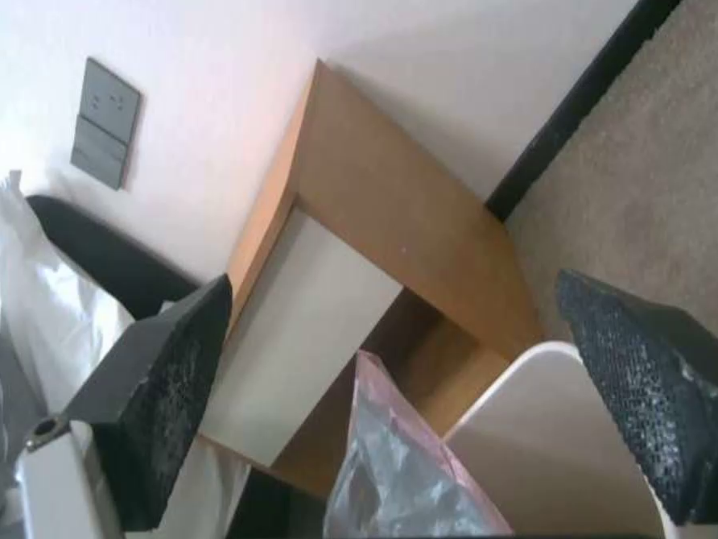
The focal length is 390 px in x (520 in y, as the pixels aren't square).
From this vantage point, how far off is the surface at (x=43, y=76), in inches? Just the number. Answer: 26.2
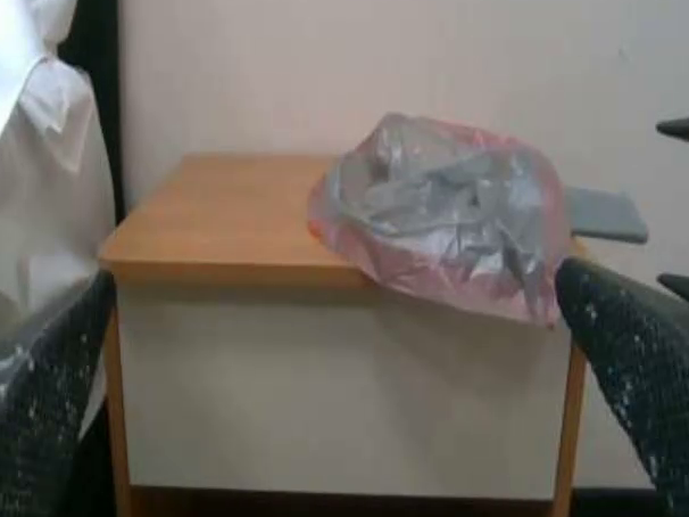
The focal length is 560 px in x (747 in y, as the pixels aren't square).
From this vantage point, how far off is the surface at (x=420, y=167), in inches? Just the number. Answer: 18.8
